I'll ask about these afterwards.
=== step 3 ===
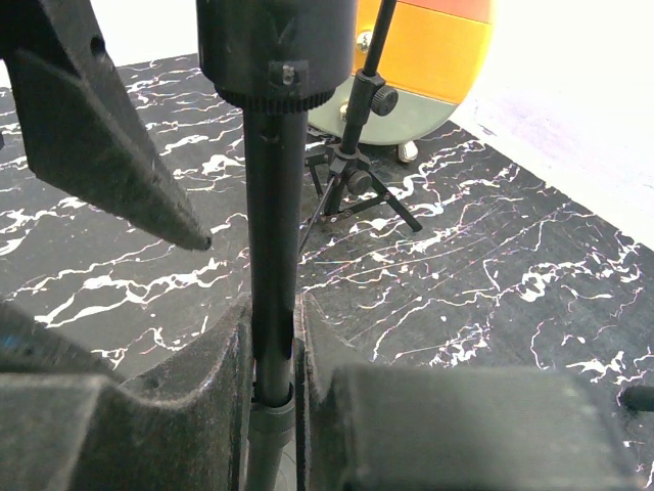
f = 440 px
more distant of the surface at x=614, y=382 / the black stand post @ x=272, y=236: surface at x=614, y=382
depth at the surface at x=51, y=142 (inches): 5.7
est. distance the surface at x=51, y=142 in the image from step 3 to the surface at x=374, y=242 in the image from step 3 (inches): 13.0
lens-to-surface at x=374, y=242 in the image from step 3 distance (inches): 17.4
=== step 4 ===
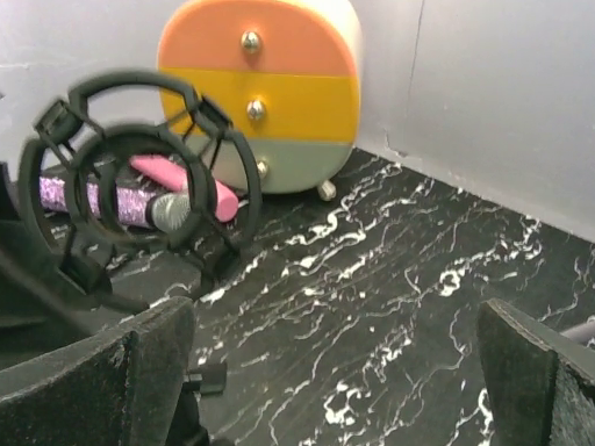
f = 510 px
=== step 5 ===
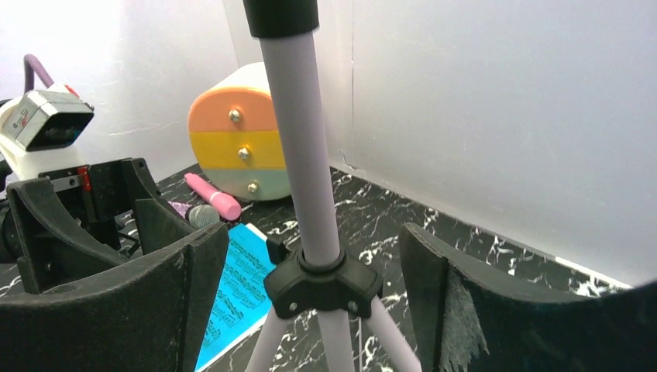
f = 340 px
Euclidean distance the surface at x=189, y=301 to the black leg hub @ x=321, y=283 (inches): 3.1
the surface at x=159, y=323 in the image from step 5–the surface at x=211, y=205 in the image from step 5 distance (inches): 24.3
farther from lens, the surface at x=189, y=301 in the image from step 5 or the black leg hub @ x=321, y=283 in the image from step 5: black leg hub @ x=321, y=283 in the image from step 5
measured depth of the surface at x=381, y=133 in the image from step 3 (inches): 20.1
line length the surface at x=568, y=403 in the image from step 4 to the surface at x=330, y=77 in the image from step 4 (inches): 20.1
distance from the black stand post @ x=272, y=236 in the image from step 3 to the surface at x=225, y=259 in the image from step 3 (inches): 12.1
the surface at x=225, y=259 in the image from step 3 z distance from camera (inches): 15.4
